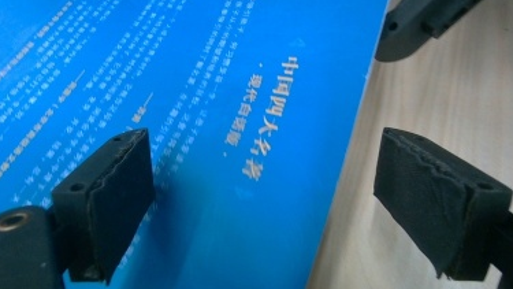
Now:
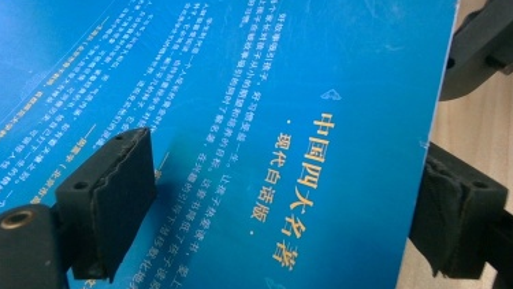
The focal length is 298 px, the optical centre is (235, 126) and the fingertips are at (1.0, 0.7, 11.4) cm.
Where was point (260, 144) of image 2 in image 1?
[235, 84]
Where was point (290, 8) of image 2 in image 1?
out of view
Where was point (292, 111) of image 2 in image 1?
[263, 56]
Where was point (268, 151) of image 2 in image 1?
[242, 89]
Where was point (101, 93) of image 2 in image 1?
[90, 43]
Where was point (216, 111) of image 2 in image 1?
[197, 59]
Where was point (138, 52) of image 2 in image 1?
[125, 8]
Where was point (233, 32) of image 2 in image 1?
out of view
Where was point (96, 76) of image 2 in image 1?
[84, 28]
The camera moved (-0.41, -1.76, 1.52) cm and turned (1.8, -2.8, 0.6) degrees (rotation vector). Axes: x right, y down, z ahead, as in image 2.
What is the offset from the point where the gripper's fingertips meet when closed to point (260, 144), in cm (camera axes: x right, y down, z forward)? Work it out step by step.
Match in image 1: (235, 84)
Lens distortion: small
Corrected for the turn = (235, 84) rotated by (-1.8, 2.8, -0.6) degrees = (249, 93)
Shift in y = 93 − 144 = -51 px
Pixels from centre = 93 − 126 = -33 px
Depth = (focal length × move down − pixels from centre × move ahead) / shift = (298 × (-1.76) − (-33) × 1.52) / (-51) = (-524.48 − (-50.16)) / (-51) = -474.32 / (-51) = 9.3 cm
Right of the camera = (x − centre x) × depth / focal length = (260 − 235) × 9.3 / 298 = 0.8 cm
Down from the camera = (y − centre y) × depth / focal length = (144 − 126) × 9.3 / 298 = 0.6 cm
From the fingertips = (right, down, depth) − fingertips = (0.8, 0.6, 9.3) − (1.0, 0.7, 11.4) = (-0.2, -0.1, -2.1) cm
Between the fingers? yes
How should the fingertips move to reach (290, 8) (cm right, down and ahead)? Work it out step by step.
Match in image 1: out of view, so can't triangulate
Estimated depth ≈ 11.2 cm
Right of the camera = (x − centre x) × depth / focal length = (290 − 235) × 11.2 / 298 = 2.1 cm
Down from the camera = (y − centre y) × depth / focal length = (8 − 126) × 11.2 / 298 = -4.4 cm
From the fingertips = (right, down, depth) − fingertips = (2.1, -4.4, 11.2) − (1.0, 0.7, 11.4) = (1.1, -5.1, -0.2) cm
Between the fingers? no
